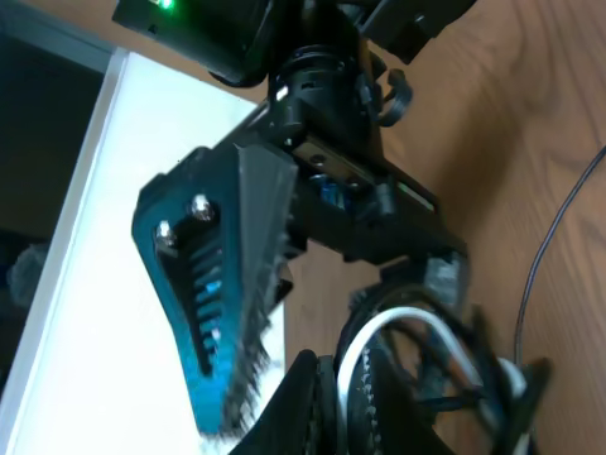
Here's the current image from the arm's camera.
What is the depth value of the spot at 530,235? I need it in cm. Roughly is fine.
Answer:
39 cm.
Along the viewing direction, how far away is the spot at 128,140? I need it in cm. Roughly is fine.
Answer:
78 cm.
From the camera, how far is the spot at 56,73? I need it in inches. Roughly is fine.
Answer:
35 in.
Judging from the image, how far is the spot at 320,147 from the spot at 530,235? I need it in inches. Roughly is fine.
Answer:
13 in.
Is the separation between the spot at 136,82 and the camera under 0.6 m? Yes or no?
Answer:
No.
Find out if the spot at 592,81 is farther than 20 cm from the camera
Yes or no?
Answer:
Yes.
